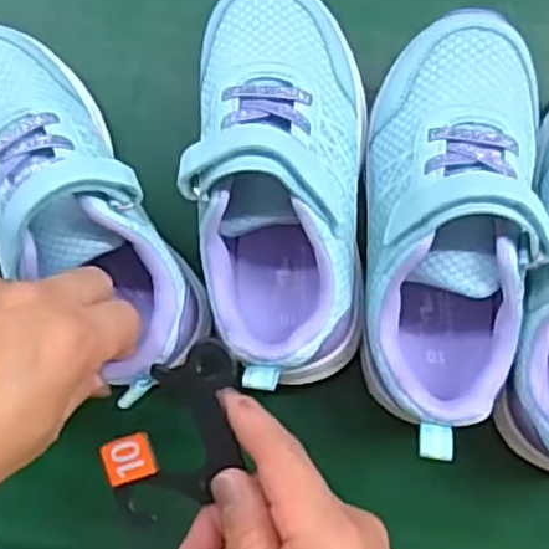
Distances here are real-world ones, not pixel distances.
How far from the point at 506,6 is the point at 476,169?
113 mm

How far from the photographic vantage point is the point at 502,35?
35.3 centimetres

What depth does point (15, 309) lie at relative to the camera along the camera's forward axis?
0.274 metres

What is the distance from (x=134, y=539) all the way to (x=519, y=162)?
0.849ft

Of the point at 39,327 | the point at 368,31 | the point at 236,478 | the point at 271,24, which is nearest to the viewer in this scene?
the point at 39,327

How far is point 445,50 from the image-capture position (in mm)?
352

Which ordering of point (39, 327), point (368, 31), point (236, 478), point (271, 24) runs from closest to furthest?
point (39, 327) → point (236, 478) → point (271, 24) → point (368, 31)

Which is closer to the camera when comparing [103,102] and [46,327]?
[46,327]

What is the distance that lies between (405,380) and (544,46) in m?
0.186

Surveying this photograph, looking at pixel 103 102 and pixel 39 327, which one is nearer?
pixel 39 327

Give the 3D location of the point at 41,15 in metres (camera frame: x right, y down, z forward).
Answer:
(-0.122, -0.135, 0.409)

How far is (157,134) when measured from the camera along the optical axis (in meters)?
0.410

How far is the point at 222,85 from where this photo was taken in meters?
0.354

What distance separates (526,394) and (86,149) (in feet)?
0.714

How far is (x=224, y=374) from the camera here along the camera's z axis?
31.8 centimetres

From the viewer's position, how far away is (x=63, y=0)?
1.345 feet

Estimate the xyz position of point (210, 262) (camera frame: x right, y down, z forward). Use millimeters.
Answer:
(-28, -5, 347)

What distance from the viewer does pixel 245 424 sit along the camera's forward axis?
30.8 centimetres

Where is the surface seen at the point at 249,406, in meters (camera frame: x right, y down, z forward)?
(-0.010, 0.052, 0.313)

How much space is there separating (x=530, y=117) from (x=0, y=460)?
0.256 m

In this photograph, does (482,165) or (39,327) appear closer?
(39,327)

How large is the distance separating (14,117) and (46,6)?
8.9cm

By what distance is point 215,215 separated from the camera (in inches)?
13.03
